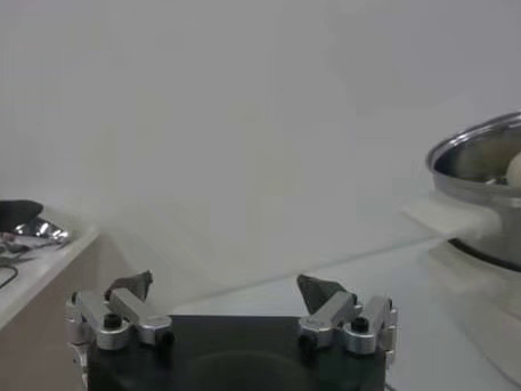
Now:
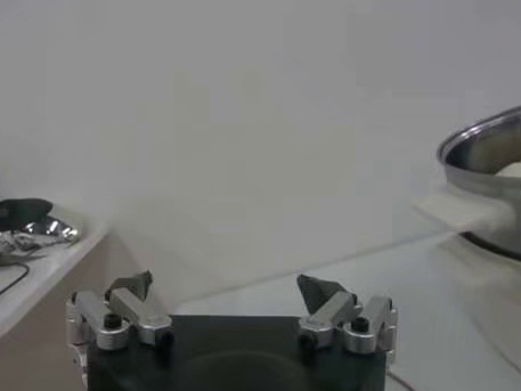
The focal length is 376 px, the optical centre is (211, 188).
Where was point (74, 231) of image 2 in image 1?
[65, 234]
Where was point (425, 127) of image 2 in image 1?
[416, 133]
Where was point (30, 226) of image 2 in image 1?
[19, 228]
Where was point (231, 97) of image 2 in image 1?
[224, 101]
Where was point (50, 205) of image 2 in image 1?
[41, 207]
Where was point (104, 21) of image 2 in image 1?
[97, 23]
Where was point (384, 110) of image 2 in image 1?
[376, 116]
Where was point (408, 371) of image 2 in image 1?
[396, 376]
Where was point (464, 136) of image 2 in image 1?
[453, 143]
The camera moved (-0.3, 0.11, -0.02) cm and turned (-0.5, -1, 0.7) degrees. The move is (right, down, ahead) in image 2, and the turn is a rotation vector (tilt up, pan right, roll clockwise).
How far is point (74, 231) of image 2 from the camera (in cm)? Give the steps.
Match in image 1: (65, 234)
Lens distortion: small
Without the rotation = (65, 234) rotated by (0.5, 1, -0.7) degrees = (73, 232)
Disparity in x = 73 - 74 = -1 px, too small to triangulate
Depth by eye ≈ 68.9 cm
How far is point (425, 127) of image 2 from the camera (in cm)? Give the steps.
Match in image 1: (416, 133)
Lens distortion: small
Without the rotation = (416, 133) rotated by (0.5, 1, -0.7) degrees = (424, 127)
Disparity in x = 424 - 425 = -1 px, too small to triangulate
Depth by eye ≈ 63.1 cm
